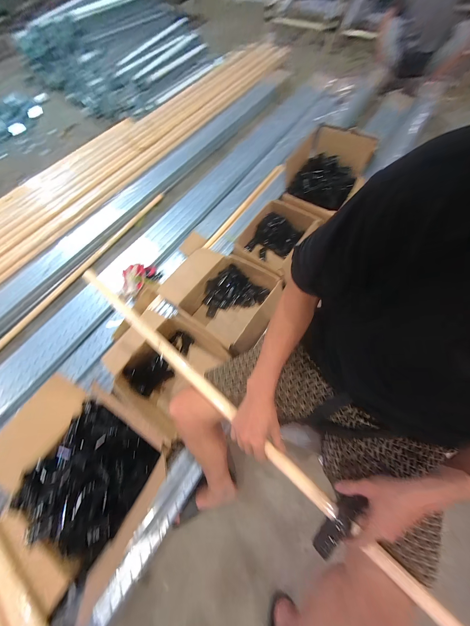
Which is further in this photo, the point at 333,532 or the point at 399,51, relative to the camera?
the point at 399,51

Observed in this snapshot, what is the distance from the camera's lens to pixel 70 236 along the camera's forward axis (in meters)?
1.208

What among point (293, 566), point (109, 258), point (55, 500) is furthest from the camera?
point (109, 258)

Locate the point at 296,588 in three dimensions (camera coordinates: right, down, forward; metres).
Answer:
(0.187, 0.830, 0.641)

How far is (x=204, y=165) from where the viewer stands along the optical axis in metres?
1.496

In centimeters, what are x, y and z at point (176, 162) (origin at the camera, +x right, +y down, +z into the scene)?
(-37.0, -95.3, 134.5)

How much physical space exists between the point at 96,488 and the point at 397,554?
69.9 cm

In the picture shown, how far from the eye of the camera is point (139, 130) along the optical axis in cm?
131.7

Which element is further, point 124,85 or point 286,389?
point 124,85

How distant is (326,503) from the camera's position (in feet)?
1.299

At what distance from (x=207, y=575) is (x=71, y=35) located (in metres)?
3.021

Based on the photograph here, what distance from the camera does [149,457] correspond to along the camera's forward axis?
66.3cm

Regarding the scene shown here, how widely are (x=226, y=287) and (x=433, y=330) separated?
2.233 feet

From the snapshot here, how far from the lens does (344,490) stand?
1.282 ft

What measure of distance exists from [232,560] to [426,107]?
9.039ft

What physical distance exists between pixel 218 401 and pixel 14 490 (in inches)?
25.31

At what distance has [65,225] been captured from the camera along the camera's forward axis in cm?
117.1

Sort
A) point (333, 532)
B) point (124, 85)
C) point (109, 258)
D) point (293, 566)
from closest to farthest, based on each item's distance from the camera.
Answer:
point (333, 532), point (293, 566), point (109, 258), point (124, 85)

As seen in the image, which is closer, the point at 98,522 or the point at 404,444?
the point at 404,444

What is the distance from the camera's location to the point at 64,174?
4.333 feet

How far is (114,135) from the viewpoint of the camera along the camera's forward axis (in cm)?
135.4

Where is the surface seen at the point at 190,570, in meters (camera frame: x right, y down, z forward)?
(-0.144, 0.828, 0.684)

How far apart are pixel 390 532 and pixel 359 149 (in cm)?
145.1
